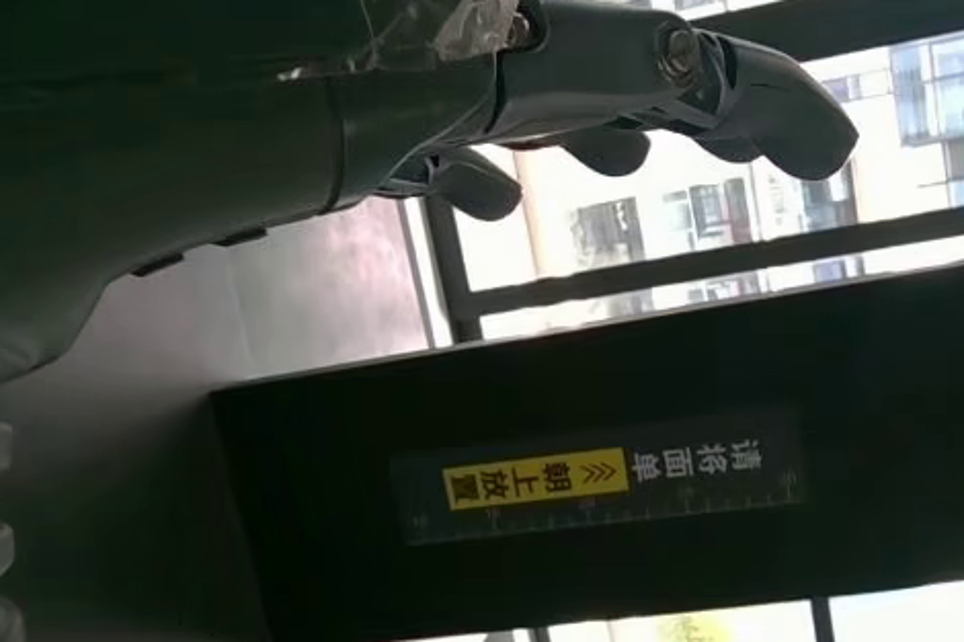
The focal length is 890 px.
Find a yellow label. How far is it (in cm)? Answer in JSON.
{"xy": [587, 472], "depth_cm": 38.9}
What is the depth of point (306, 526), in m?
0.411
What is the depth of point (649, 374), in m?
0.379
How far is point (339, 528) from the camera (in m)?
0.409
